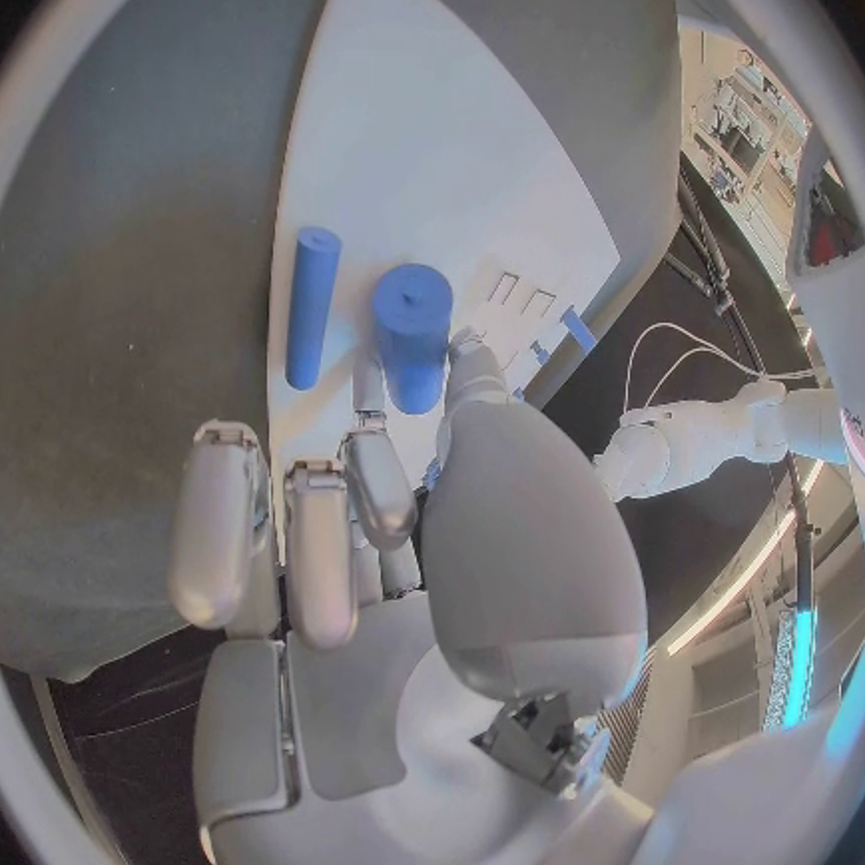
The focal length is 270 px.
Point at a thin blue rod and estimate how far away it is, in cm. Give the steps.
Location: (311, 305)
Edge pixels: (299, 389), (321, 229)
Apparent span = sqrt((321 - 299)**2 + (389 - 229)**2) = 162 px
Real span ~ 4.9 cm
Depth = focal length * real span / apparent span = 270 * 4.9 / 162 = 8.2 cm
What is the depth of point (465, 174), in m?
0.089
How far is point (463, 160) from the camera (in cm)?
8.4
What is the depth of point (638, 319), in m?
0.576
